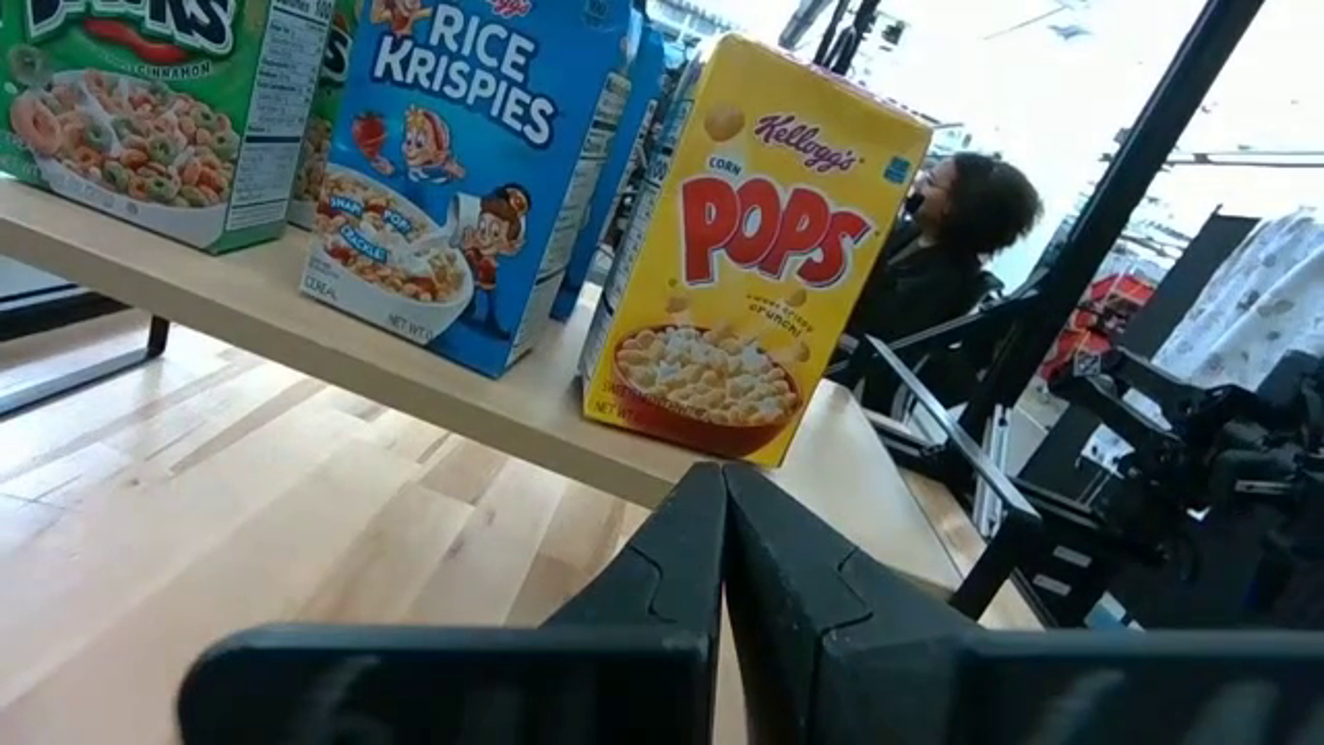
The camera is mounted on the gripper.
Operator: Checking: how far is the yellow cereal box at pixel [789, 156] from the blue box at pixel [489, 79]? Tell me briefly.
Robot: That's roughly 0.091 metres.
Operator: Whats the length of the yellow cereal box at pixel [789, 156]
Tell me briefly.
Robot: I'd put the yellow cereal box at pixel [789, 156] at 0.122 metres.
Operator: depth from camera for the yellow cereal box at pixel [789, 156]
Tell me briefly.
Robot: The depth is 0.202 metres.
